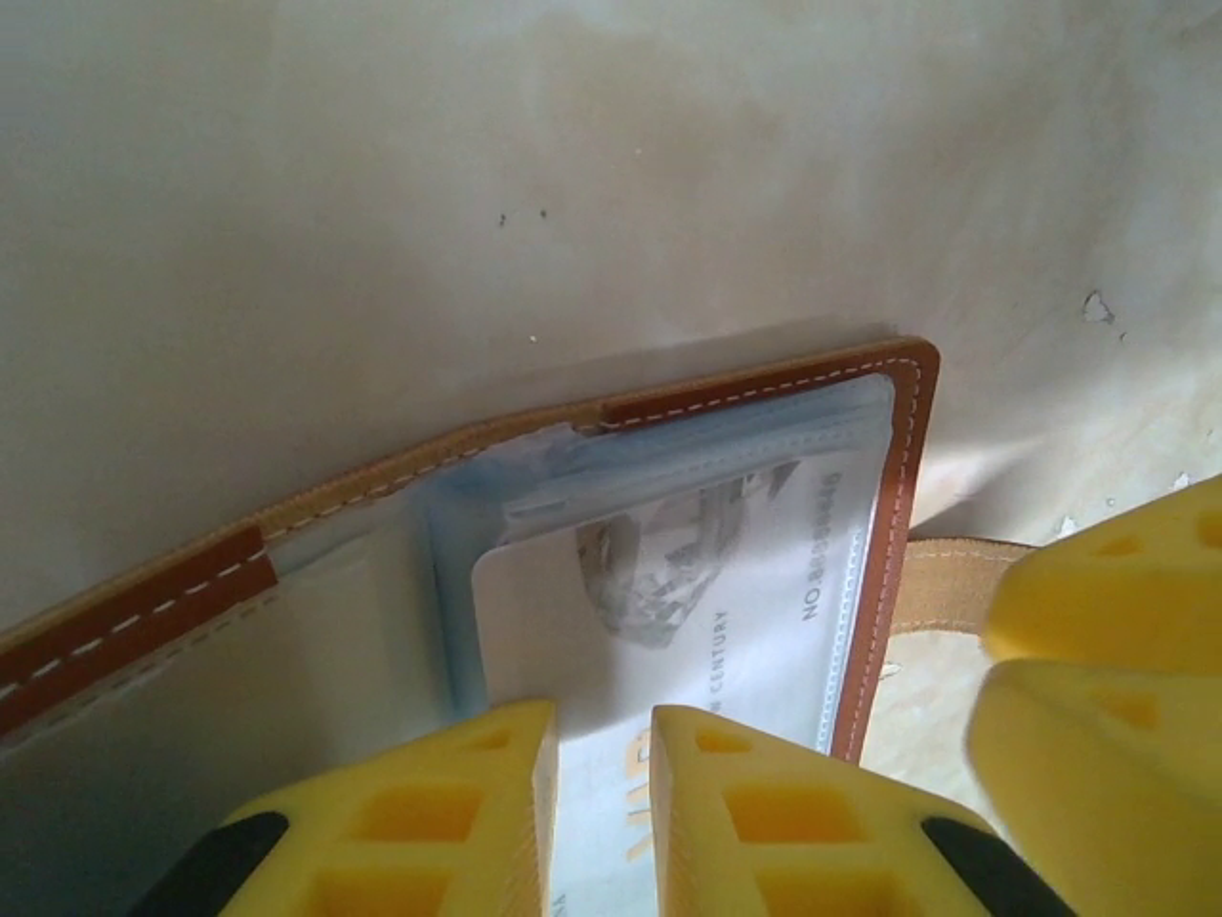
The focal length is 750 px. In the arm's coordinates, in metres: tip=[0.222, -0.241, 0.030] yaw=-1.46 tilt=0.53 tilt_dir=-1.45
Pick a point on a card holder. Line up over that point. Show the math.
Card holder: at (270, 654)
Where the gripper would land: (590, 720)
Offset right in the picture ≈ -0.033 m
Offset up in the picture ≈ 0.017 m
Picture right, in the arm's axes = (cos(yaw), sin(yaw)) = (cos(-1.46), sin(-1.46)) = (0.111, -0.994)
Picture up, in the arm's axes = (-sin(yaw), cos(yaw)) = (0.994, 0.111)
Move = offset right * picture right + offset up * picture up = -0.033 * (0.111, -0.994) + 0.017 * (0.994, 0.111) = (0.013, 0.035) m
New position = tip + move = (0.222, -0.241) + (0.013, 0.035) = (0.235, -0.206) m
Length of the move = sqrt(0.013^2 + 0.035^2) = 0.037 m
Lined up before the move (within 0.02 m)? 0.037 >= 0.02, so no
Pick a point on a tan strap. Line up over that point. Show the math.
Tan strap: at (951, 574)
Where the gripper would land: (590, 720)
Offset right in the picture ≈ 0.083 m
Offset up in the picture ≈ -0.009 m (measured parallel to the ground, though from here the point appears above the landing spot)
Picture right, in the arm's axes = (cos(yaw), sin(yaw)) = (cos(-1.46), sin(-1.46)) = (0.111, -0.994)
Picture up, in the arm's axes = (-sin(yaw), cos(yaw)) = (0.994, 0.111)
Move = offset right * picture right + offset up * picture up = 0.083 * (0.111, -0.994) + (-0.009) * (0.994, 0.111) = (0.000, -0.084) m
New position = tip + move = (0.222, -0.241) + (0.000, -0.084) = (0.222, -0.325) m
Length of the move = sqrt(0.000^2 + (-0.084)^2) = 0.084 m
Lined up before the move (within 0.02 m)? 0.084 >= 0.02, so no
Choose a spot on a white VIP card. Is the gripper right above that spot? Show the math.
White VIP card: at (707, 597)
Where the gripper would land: (590, 720)
Offset right in the picture ≈ 0.019 m
Offset up in the picture ≈ 0.013 m
Picture right, in the arm's axes = (cos(yaw), sin(yaw)) = (cos(-1.46), sin(-1.46)) = (0.111, -0.994)
Picture up, in the arm's axes = (-sin(yaw), cos(yaw)) = (0.994, 0.111)
Move = offset right * picture right + offset up * picture up = 0.019 * (0.111, -0.994) + 0.013 * (0.994, 0.111) = (0.015, -0.017) m
New position = tip + move = (0.222, -0.241) + (0.015, -0.017) = (0.237, -0.258) m
Length of the move = sqrt(0.015^2 + (-0.017)^2) = 0.023 m
Lined up (within 0.02 m)? 0.023 >= 0.02, so no
